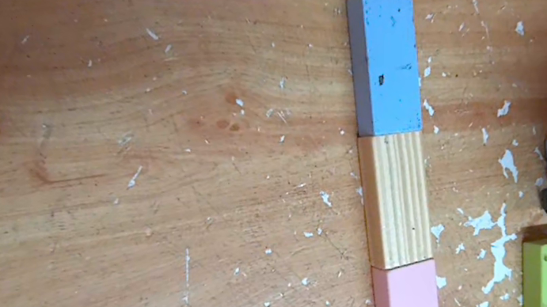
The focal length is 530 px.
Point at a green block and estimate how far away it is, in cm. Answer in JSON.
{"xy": [546, 254], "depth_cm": 30.6}
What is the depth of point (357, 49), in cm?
24.6
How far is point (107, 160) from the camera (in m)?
0.204
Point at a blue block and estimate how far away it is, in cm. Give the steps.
Pixel: (383, 33)
Edge pixels: (352, 65), (417, 59)
Size in pixels = √((417 − 352)² + (65 − 59)²) = 65 px
Actual size ≈ 3.1 cm
Depth = focal length × actual size ÷ size in pixels = 530 × 3.1 ÷ 65 = 25.3 cm
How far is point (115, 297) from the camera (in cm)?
20.8
